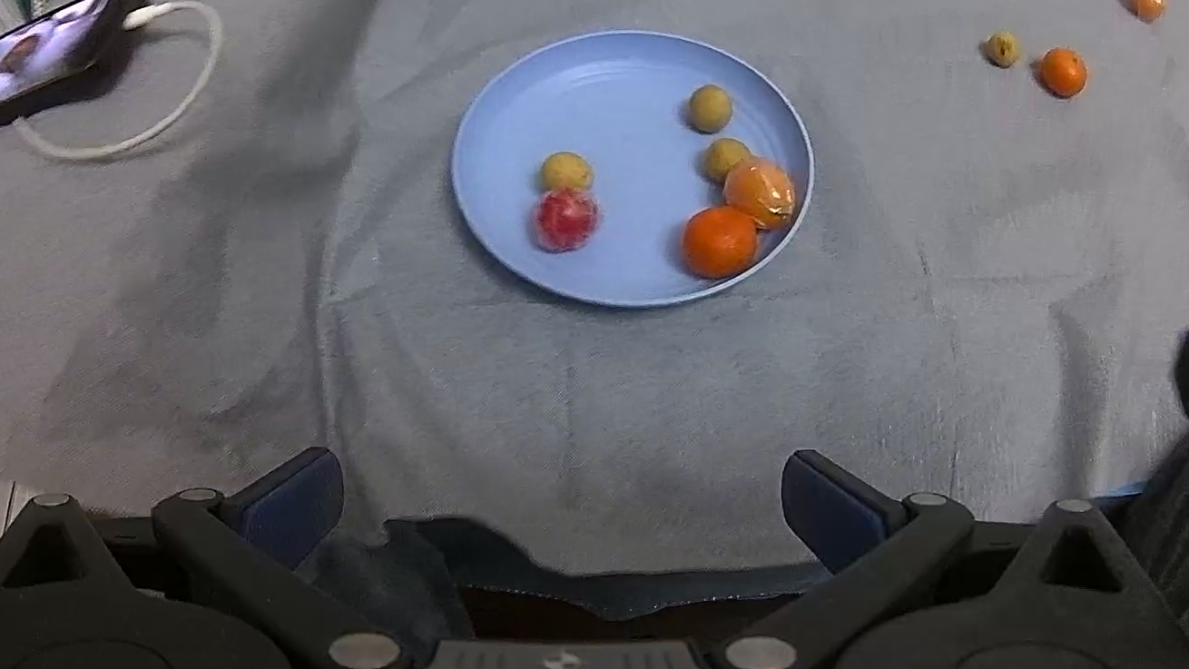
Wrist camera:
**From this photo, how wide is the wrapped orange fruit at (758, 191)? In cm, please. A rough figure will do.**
I'd estimate 4 cm.

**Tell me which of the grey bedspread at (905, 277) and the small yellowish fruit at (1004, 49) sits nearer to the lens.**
The grey bedspread.

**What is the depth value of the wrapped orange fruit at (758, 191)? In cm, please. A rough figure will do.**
About 33 cm from the camera.

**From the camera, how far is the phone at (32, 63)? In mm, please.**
235 mm.

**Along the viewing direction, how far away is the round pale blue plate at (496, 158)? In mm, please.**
I'd estimate 382 mm.

